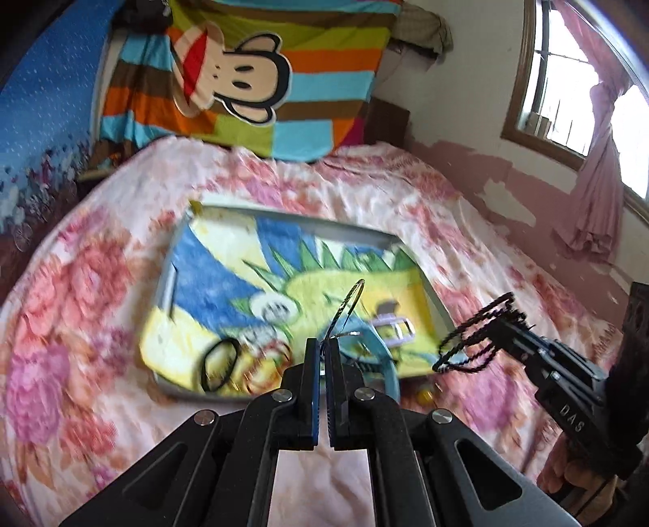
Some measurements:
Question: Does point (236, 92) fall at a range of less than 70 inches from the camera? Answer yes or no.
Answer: yes

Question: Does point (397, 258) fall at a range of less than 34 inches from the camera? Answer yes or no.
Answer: yes

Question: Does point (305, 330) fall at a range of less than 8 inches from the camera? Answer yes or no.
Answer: no

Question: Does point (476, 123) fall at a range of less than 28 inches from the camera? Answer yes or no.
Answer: no

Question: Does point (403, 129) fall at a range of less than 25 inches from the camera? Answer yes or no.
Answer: no

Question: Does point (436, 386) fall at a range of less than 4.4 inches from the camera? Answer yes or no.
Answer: no

